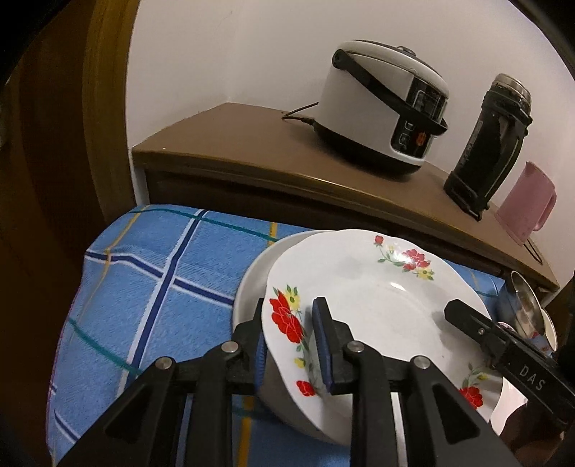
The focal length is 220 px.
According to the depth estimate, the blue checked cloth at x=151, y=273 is 6 inches from the camera.
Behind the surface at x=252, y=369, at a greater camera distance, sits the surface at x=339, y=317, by 3 inches.
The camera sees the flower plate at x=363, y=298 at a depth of 6 inches.
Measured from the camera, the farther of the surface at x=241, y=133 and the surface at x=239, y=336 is the surface at x=241, y=133.
